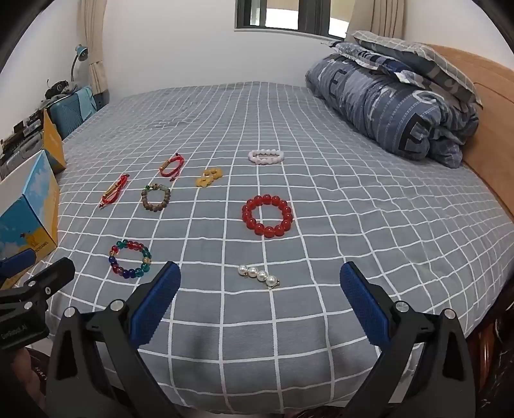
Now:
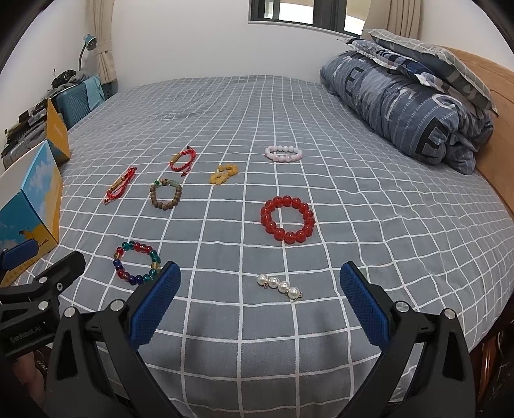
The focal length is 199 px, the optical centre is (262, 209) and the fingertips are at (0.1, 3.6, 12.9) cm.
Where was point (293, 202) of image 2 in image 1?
[272, 200]
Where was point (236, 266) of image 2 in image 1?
[219, 258]
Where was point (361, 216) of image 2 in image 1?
[340, 211]
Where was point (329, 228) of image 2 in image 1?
[307, 223]
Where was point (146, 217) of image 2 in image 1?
[138, 218]
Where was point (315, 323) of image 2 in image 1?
[291, 308]
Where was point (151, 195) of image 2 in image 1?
[143, 198]
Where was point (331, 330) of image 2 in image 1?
[308, 315]
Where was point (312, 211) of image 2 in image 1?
[291, 208]
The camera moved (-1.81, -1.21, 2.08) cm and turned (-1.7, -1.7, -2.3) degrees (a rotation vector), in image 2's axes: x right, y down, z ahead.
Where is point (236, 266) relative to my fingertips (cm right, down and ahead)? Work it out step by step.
In image 1: (219, 258)
Lens distortion: small
With the camera's turn undone = (219, 258) rotated by (1.7, 1.7, 2.3) degrees = (224, 250)
Disparity in y = 250 - 266 = -16 px
Pixels from centre = 250 - 209 = 41 px
Depth = (focal length * move down - pixels from centre * move ahead) / disparity = (199 * (-1.21) - 41 * 2.08) / (-16) = (-240.79 - 85.28) / (-16) = -326.07 / (-16) = 20.4 cm
Right of the camera ~ -2.8 cm
Down from the camera ~ 6.0 cm
Offset = (right, down, depth) - fingertips = (-2.8, 6.0, 20.4) - (0.1, 3.6, 12.9) = (-2.9, 2.4, 7.5) cm
Would closing now pinch that exact spot? no
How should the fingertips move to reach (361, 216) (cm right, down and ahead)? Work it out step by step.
In image 1: (340, 211)
Lens distortion: too large to triangulate
Estimated depth ~ 26.6 cm
Right of the camera ~ 14.6 cm
Down from the camera ~ 1.0 cm
Offset = (right, down, depth) - fingertips = (14.6, 1.0, 26.6) - (0.1, 3.6, 12.9) = (14.5, -2.6, 13.7) cm
Would closing now pinch that exact spot? no
